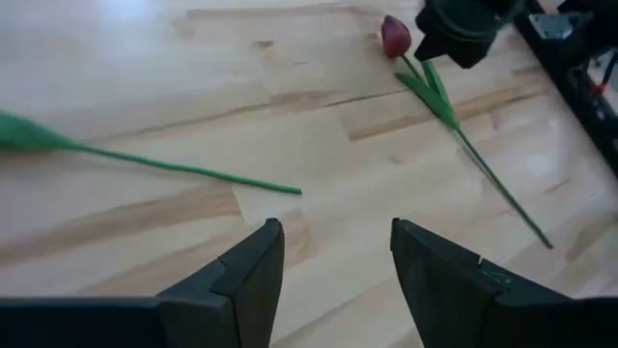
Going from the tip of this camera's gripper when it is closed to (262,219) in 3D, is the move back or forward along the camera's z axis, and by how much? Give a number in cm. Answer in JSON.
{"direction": "forward", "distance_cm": 14.6}

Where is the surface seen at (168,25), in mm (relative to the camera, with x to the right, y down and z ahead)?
(-133, -140, 288)

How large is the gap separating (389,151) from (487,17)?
14.3 centimetres

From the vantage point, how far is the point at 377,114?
34.5 centimetres

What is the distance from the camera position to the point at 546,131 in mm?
459

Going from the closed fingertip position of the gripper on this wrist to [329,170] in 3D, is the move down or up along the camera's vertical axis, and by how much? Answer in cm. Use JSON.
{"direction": "up", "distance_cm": 2.5}

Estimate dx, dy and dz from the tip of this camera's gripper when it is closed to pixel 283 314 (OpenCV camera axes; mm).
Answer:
(-32, 85, 126)

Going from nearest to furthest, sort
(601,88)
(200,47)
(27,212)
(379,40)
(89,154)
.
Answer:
(27,212) < (89,154) < (200,47) < (379,40) < (601,88)

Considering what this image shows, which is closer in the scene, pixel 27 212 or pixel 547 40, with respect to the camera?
pixel 27 212

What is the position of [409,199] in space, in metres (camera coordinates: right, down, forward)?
(0.100, 0.023, 0.320)

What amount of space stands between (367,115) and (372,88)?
0.039 meters

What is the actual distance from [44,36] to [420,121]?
0.362 metres

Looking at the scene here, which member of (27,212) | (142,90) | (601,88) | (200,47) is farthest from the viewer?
(601,88)

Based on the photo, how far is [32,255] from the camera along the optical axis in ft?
0.636

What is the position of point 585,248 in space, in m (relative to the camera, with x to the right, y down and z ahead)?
(0.352, 0.092, 0.398)

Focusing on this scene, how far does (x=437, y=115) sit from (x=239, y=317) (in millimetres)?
377

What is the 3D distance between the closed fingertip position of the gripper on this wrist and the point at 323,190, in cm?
17.7

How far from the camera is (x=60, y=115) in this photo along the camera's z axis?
22.7cm

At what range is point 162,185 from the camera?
237 mm

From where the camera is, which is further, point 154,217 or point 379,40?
point 379,40

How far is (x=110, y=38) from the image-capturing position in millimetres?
262

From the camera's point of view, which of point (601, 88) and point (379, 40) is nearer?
point (379, 40)

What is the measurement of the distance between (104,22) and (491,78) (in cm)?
47.9

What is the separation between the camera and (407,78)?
15.03 inches

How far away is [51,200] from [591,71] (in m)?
0.760

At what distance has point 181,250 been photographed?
226 millimetres

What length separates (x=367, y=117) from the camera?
13.31 inches
